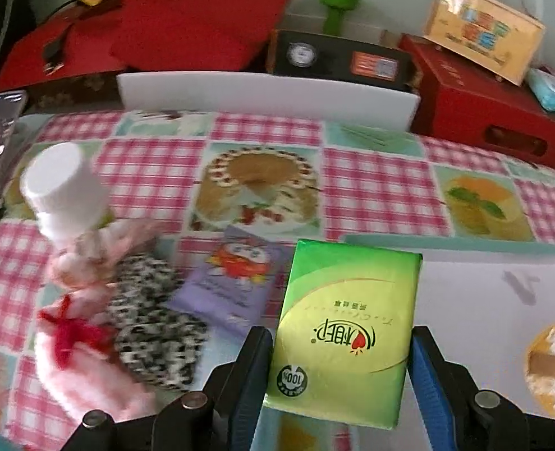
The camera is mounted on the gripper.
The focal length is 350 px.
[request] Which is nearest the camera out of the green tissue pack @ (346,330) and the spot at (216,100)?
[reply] green tissue pack @ (346,330)
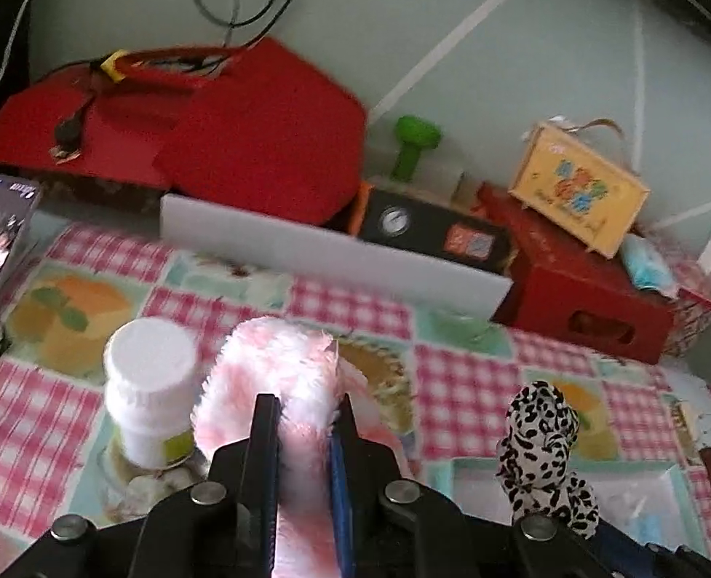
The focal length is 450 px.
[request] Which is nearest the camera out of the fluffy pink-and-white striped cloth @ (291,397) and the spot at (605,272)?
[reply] fluffy pink-and-white striped cloth @ (291,397)
